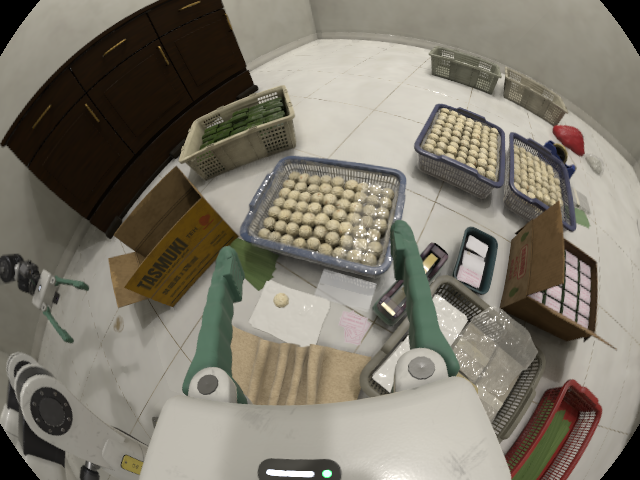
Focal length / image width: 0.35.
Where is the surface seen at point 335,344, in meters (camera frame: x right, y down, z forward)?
(0.036, 0.244, 0.479)

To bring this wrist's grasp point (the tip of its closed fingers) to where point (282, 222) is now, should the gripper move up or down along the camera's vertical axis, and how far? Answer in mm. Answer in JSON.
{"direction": "up", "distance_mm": 56}

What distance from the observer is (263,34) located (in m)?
1.375

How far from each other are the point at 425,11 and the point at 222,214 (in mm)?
2308

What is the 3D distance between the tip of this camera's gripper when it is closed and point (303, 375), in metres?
0.412

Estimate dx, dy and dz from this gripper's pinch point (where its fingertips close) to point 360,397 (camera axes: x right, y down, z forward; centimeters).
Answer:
(9.7, 34.7, 23.3)

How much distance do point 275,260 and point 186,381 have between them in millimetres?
542

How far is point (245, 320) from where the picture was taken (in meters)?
0.540

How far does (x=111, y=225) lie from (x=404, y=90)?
5.724ft

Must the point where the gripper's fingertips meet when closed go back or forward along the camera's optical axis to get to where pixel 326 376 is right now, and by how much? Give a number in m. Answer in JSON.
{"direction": "forward", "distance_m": 0.266}

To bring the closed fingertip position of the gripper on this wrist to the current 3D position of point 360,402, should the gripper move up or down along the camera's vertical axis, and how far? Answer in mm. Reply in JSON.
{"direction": "down", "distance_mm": 34}

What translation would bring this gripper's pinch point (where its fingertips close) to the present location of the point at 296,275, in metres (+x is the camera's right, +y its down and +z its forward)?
(-0.057, 0.085, 0.402)

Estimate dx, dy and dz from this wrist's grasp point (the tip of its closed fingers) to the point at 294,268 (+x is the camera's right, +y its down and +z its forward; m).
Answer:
(-0.063, 0.067, 0.411)

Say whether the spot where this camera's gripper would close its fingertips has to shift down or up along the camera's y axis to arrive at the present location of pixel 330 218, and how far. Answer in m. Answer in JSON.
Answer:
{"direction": "up", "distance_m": 0.066}

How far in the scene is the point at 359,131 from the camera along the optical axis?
815 mm

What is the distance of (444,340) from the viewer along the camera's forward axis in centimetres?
6.9

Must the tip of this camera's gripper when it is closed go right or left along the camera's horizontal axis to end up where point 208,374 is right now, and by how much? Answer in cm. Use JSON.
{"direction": "left", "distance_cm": 3.8}

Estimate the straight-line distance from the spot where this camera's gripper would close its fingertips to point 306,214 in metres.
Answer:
0.421

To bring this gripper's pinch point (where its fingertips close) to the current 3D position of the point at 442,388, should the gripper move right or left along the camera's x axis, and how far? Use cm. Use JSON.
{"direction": "right", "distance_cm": 3.8}

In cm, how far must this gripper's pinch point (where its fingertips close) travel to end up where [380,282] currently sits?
39.8
